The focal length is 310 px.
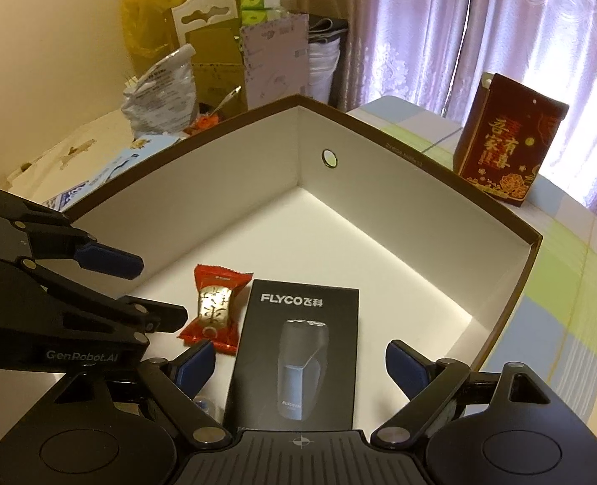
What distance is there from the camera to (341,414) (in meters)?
0.138

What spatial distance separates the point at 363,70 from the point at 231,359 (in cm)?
129.2

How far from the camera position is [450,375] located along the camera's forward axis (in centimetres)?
7.6

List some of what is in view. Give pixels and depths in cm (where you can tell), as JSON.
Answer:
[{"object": "pale checked cloth", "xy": [574, 280]}, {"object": "black shaver box", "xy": [298, 356], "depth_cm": 15.9}, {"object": "dark red gift bag", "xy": [507, 146], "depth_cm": 28.0}]

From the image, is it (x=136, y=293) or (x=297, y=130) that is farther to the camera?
(x=297, y=130)

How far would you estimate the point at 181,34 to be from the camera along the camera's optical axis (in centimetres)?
88.9

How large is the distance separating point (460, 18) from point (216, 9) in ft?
2.984

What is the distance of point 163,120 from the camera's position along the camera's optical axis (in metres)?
0.848

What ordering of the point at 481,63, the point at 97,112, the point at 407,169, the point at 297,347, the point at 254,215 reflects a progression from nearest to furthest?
the point at 297,347, the point at 407,169, the point at 254,215, the point at 481,63, the point at 97,112

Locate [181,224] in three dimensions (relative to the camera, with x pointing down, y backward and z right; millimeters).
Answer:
(-17, -263, -103)

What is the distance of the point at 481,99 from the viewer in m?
0.280

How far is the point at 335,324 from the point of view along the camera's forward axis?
17.2cm

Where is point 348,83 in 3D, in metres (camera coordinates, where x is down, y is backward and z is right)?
(-0.693, -1.222, 0.213)

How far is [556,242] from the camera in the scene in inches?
11.35

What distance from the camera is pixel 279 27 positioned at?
2.774 ft

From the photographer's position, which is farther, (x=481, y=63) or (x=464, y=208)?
(x=481, y=63)

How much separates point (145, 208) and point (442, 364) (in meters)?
0.232

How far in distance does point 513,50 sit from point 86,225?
1254 millimetres
